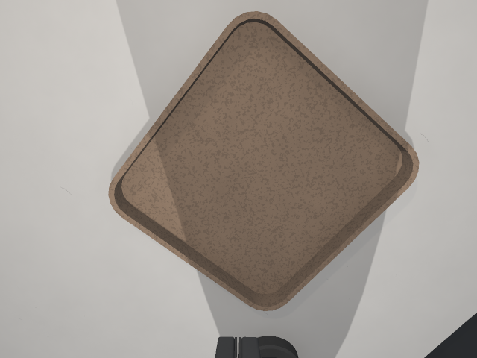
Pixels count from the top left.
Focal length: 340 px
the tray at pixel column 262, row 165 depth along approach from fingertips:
28.8cm
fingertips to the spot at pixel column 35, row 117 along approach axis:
29.3cm
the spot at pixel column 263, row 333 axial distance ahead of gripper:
28.1cm
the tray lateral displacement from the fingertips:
right 2.8cm
